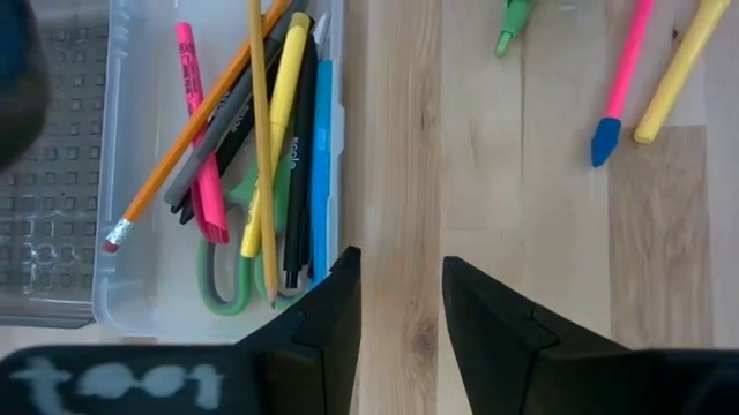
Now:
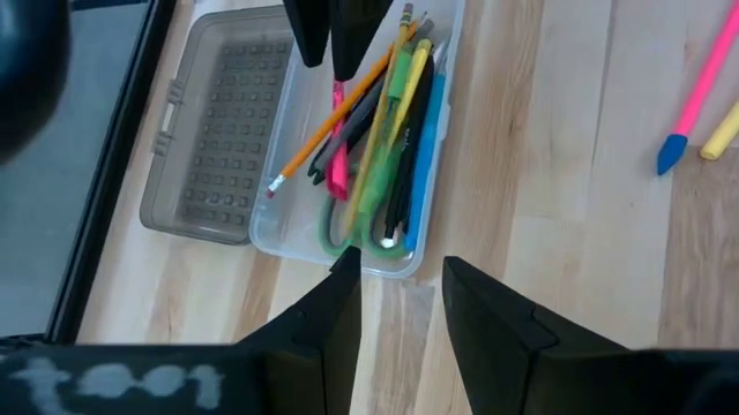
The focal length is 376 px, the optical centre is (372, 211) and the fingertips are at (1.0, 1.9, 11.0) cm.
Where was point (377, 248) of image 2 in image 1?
[281, 300]
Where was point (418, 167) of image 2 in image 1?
[315, 187]
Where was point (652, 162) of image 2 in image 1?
[586, 153]
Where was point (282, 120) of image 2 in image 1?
[116, 135]
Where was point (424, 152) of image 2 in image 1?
[320, 167]
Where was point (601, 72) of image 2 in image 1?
[518, 45]
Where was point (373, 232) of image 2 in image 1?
[272, 278]
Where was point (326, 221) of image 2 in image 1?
[207, 273]
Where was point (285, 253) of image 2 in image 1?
[157, 325]
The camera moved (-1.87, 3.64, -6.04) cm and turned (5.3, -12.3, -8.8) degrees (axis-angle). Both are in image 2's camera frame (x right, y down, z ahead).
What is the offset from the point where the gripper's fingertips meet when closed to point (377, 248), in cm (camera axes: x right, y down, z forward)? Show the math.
In image 1: (281, 300)
Lens distortion: small
Corrected for the turn = (281, 300) rotated by (-5.3, 12.3, 8.8) degrees = (347, 325)
Disparity in y = 325 - 248 = 77 px
Pixels from centre = 325 - 211 = 114 px
Depth = (focal length * move down - pixels from centre * move ahead) / disparity = (376 * 3.64 - 114 * (-6.04)) / 77 = (1368.64 - (-688.56)) / 77 = 2057.2 / 77 = 26.7 cm
Right of the camera = (x - centre x) * depth / focal length = (377 - 372) * 26.7 / 376 = 0.4 cm
Down from the camera = (y - centre y) * depth / focal length = (248 - 211) * 26.7 / 376 = 2.6 cm
Offset = (right, down, depth) - fingertips = (0.4, 2.6, 26.7) - (1.0, 1.9, 11.0) = (-0.6, 0.7, 15.7) cm
Between the fingers? no
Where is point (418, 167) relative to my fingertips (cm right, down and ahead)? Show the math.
In image 1: (315, 187)
Lens distortion: small
Corrected for the turn = (315, 187) rotated by (-5.3, 12.3, 8.8) degrees = (398, 220)
Disparity in y = 220 - 167 = 53 px
Pixels from centre = 220 - 211 = 9 px
Depth = (focal length * move down - pixels from centre * move ahead) / disparity = (376 * 3.64 - 9 * (-6.04)) / 53 = (1368.64 - (-54.36)) / 53 = 1423 / 53 = 26.8 cm
Right of the camera = (x - centre x) * depth / focal length = (418 - 372) * 26.8 / 376 = 3.3 cm
Down from the camera = (y - centre y) * depth / focal length = (167 - 211) * 26.8 / 376 = -3.1 cm
Offset = (right, down, depth) - fingertips = (3.3, -3.1, 26.8) - (1.0, 1.9, 11.0) = (2.3, -5.0, 15.8) cm
Between the fingers? no
